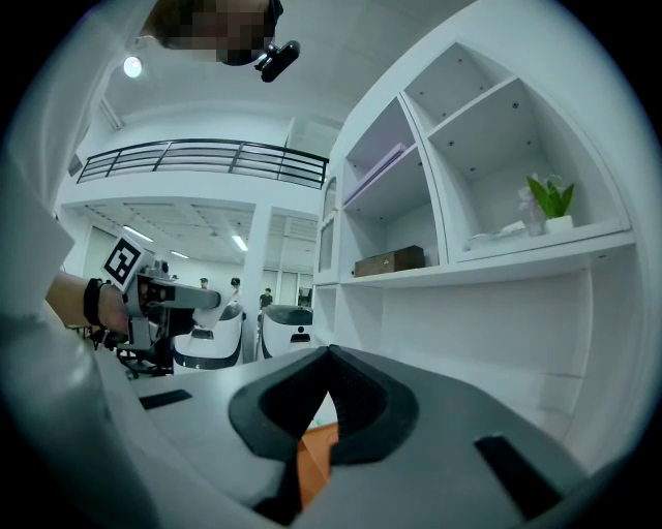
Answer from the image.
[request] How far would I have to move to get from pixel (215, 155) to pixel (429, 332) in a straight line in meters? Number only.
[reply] 3.63
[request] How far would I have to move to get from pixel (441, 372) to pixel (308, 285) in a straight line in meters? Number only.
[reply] 4.22
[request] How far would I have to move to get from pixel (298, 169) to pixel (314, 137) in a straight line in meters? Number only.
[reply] 1.57
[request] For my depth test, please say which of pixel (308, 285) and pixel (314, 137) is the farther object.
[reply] pixel (308, 285)
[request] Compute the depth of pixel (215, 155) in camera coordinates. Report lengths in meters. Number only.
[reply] 2.05
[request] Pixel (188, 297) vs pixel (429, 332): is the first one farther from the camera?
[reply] No.
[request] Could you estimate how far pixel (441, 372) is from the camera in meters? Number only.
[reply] 0.41
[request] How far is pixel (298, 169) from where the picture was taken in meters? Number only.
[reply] 2.52
